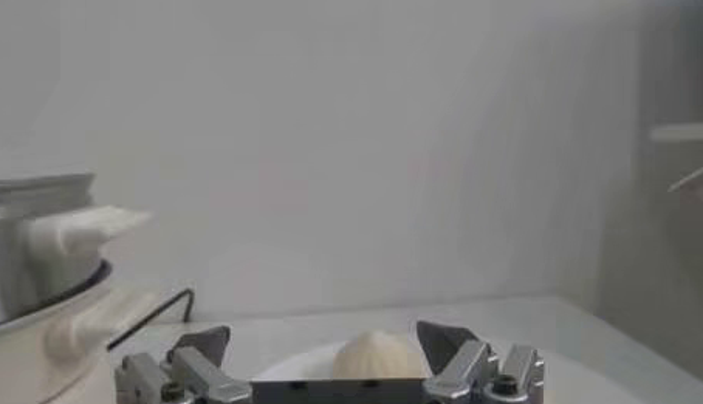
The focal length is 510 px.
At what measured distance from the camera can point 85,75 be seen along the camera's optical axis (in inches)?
25.59

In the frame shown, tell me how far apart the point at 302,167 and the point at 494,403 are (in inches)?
21.89

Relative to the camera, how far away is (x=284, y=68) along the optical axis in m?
0.67

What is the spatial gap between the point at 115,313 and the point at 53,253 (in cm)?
6.2

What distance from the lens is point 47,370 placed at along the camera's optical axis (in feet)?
0.93

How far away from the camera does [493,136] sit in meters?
0.70

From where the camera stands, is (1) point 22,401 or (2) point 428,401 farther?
(1) point 22,401

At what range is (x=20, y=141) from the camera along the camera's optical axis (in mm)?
653

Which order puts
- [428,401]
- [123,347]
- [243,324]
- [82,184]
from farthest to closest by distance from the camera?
1. [243,324]
2. [123,347]
3. [82,184]
4. [428,401]

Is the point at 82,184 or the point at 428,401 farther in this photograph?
the point at 82,184

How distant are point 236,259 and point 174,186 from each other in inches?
5.11

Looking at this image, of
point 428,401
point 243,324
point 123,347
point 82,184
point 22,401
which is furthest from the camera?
point 243,324

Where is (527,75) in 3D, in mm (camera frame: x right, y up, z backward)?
(229, 166, -697)

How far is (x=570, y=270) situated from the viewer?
0.73m

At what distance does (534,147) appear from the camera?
0.71 meters

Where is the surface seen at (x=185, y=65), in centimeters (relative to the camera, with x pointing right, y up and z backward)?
(-21.8, 17.8, -65.9)

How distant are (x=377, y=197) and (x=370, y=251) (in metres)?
0.07

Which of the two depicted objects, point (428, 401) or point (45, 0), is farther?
point (45, 0)

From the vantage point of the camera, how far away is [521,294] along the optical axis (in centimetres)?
72.9

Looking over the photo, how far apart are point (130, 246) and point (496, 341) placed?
0.49m

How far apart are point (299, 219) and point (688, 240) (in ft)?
1.77

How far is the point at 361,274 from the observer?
0.71 metres

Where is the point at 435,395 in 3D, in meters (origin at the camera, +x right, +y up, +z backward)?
(0.025, -0.057, -0.151)
